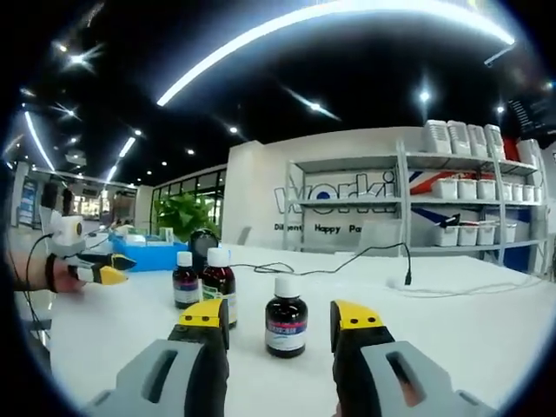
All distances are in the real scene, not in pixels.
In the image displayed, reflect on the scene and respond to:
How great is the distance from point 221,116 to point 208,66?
1453 mm

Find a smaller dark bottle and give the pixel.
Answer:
(186,280)

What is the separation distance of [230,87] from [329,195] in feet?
7.32

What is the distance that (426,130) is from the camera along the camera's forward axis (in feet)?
5.69

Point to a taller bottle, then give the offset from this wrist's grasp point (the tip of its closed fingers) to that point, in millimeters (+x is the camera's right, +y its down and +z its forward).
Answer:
[219, 283], offset (-96, 33, 86)

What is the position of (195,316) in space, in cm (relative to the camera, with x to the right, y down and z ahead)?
(-4.6, 5.1, 7.4)

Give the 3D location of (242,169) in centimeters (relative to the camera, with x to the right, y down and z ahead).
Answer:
(-85.5, -88.5, 351.7)

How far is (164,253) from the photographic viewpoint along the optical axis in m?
0.46

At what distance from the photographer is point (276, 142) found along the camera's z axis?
3376mm

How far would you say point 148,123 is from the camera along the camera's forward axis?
2.63m

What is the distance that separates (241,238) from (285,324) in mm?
2266

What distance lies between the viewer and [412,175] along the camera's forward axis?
211.0 cm

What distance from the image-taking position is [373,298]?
332 millimetres

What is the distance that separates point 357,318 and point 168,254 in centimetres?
56.8

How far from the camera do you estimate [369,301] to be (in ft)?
1.04

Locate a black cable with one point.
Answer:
(407,268)

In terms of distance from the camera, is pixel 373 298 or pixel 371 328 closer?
pixel 371 328

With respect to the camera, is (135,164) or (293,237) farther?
(135,164)

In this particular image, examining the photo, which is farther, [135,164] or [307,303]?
[135,164]

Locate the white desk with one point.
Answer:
(469, 340)

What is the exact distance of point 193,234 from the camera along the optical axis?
0.47m
